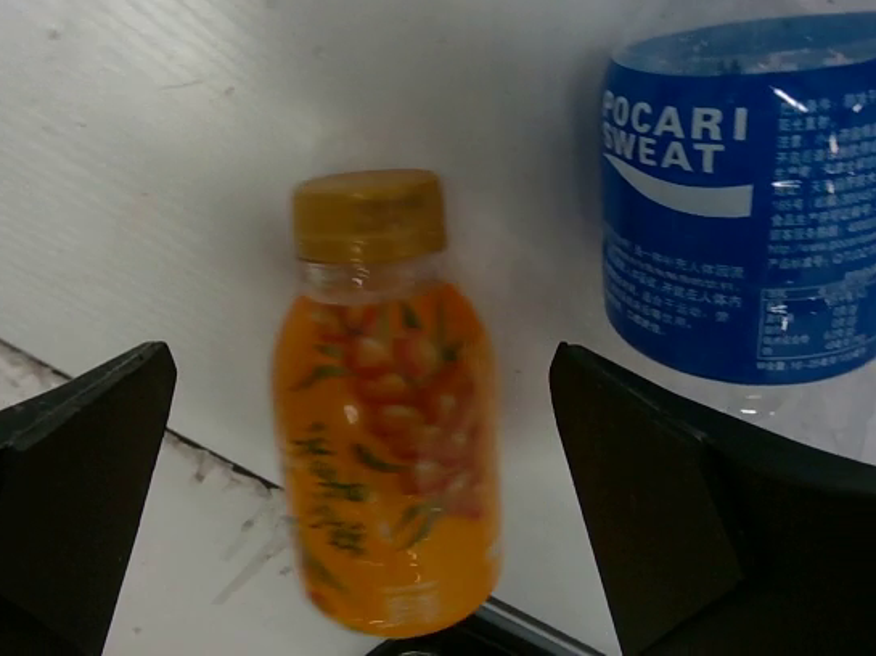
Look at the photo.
When a scanner sweeps this picture from top to bottom, does it reach the orange-filled bottle at (386, 397) later than the blue-labelled bottle at (740, 108)?
yes
Would pushing the blue-labelled bottle at (740, 108) toward the gripper mean moving it leftward in the camera's view?
yes
Would sliding the blue-labelled bottle at (740, 108) rightward in the image start closing the horizontal gap to the orange-filled bottle at (386, 397)?
no
